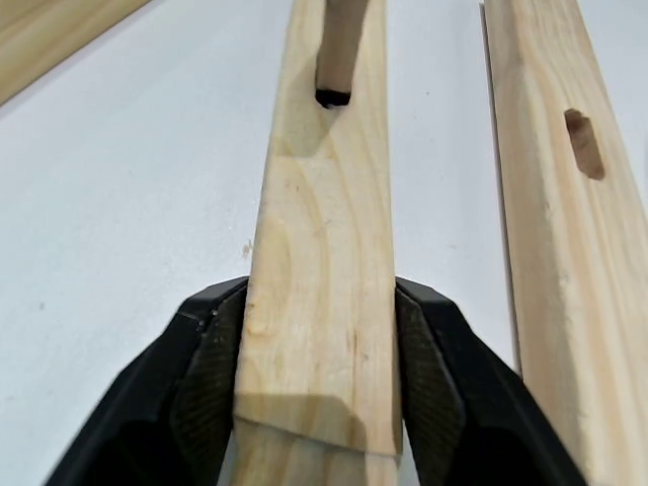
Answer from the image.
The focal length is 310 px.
Prompt: Give me the direct distance from the leg at pixel (324,203) to the point at (341,120).
a) 0.7 inches b) 1.3 inches c) 0.3 inches
Response: b

Prompt: What depth would a depth sensor at the camera report for the point at (233,386)?
a) 2.9 inches b) 5.3 inches
Response: a

Prompt: What distance separates the leg at pixel (324,203) from the camera?
a) 1.5 inches b) 3.7 inches c) 2.4 inches
Response: b

Prompt: Work out how far the point at (341,120) is from the camera's viewpoint.
a) 8.2 inches b) 4.1 inches
Response: b

